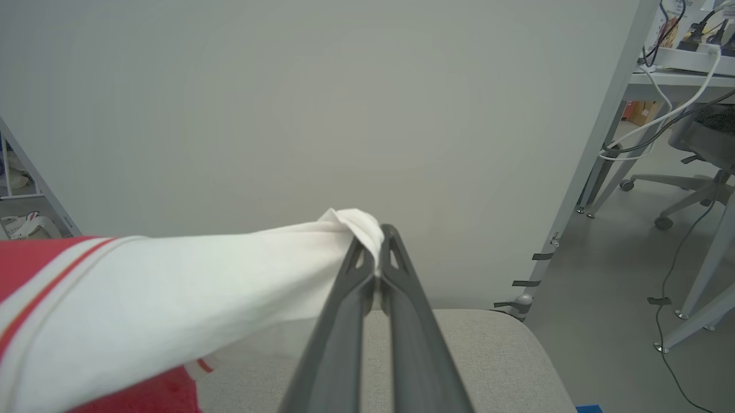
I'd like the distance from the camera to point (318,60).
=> Around 42.4 centimetres
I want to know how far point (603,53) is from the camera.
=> Around 37.6 centimetres
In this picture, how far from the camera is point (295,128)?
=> Around 48.7 centimetres
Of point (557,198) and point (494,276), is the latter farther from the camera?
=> Yes
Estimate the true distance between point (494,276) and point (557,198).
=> Around 22.3 centimetres
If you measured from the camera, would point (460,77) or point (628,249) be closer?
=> Point (460,77)
